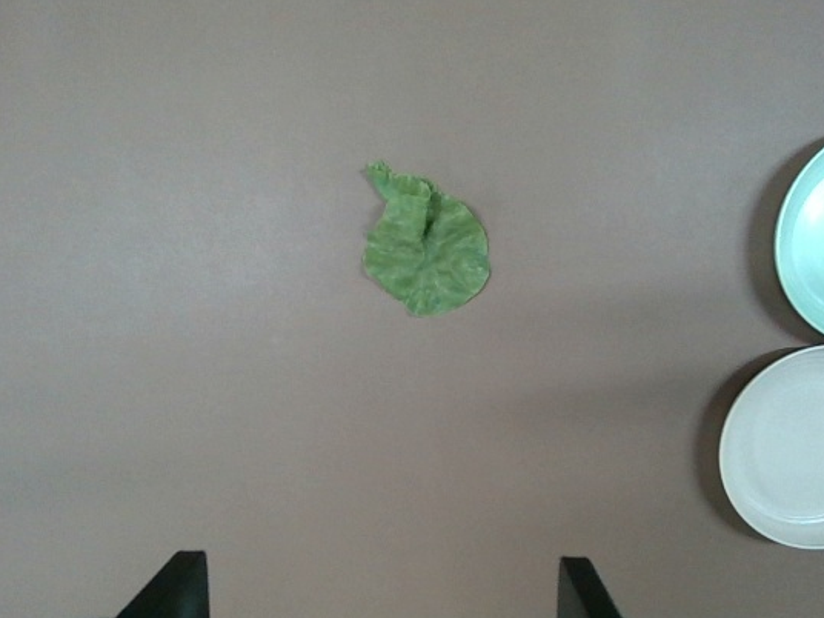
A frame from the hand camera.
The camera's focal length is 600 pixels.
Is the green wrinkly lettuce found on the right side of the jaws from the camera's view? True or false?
true

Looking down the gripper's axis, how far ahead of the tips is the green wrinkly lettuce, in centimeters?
39.1 cm

